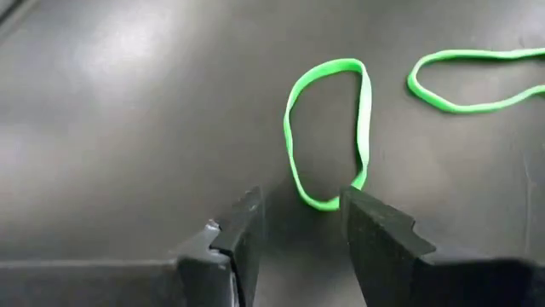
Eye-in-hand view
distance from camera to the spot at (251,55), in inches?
~5.7in
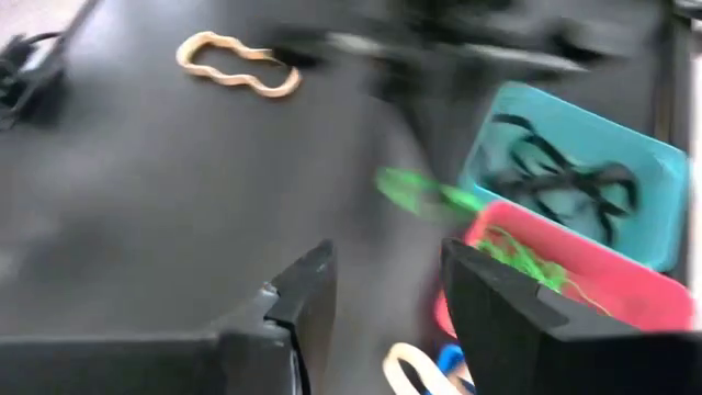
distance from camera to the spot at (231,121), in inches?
~16.2in
